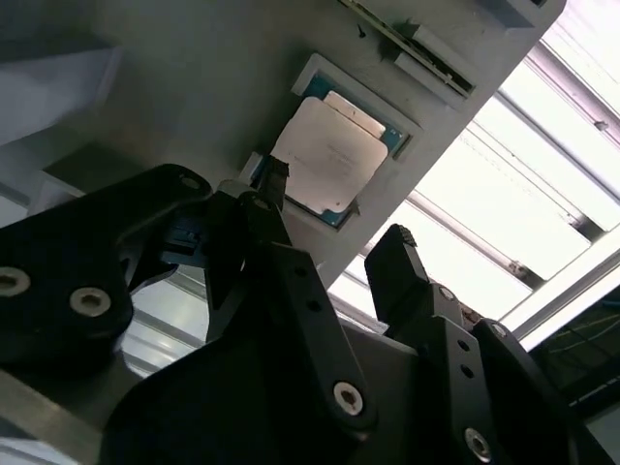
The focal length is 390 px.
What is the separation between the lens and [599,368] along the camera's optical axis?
135.9 cm

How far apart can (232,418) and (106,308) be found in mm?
28

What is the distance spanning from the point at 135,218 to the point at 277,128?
0.099 meters

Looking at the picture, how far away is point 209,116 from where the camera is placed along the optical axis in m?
0.170

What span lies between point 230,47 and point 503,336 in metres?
0.146

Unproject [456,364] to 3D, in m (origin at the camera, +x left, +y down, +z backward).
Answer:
(-0.033, 0.030, -0.085)

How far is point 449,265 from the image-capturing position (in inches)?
8.48

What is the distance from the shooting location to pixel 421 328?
105 mm

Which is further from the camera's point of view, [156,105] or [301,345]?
[156,105]

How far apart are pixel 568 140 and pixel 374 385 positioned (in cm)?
16.9

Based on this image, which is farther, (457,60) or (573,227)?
(573,227)

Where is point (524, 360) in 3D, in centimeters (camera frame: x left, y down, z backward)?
(-6.0, 3.6, -10.5)

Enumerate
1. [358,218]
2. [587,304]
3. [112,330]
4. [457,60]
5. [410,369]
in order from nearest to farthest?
1. [112,330]
2. [410,369]
3. [457,60]
4. [358,218]
5. [587,304]

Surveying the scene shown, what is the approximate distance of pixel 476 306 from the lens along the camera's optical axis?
22.9 centimetres

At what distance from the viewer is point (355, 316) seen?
235 mm

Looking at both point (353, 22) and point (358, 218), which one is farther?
point (358, 218)

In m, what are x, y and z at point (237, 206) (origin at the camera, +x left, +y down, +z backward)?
(0.021, -0.007, -0.114)

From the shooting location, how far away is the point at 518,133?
17.9 cm

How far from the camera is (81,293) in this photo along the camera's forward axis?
0.210ft

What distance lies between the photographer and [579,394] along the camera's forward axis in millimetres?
1379

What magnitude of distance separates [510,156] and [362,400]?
0.532 ft

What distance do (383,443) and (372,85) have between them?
13.8 centimetres

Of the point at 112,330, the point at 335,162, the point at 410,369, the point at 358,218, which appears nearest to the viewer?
the point at 112,330
